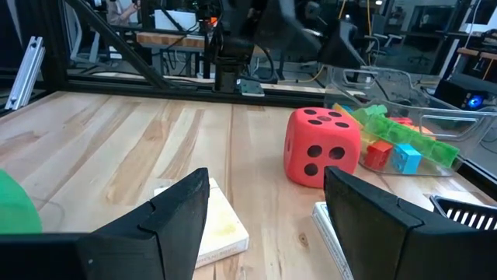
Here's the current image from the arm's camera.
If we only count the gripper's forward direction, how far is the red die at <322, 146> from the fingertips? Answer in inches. 6.8
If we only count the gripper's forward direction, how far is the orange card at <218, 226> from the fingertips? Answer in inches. 3.5
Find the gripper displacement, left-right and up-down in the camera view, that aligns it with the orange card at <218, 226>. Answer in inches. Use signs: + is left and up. [1.5, -4.0]
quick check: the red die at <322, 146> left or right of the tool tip right
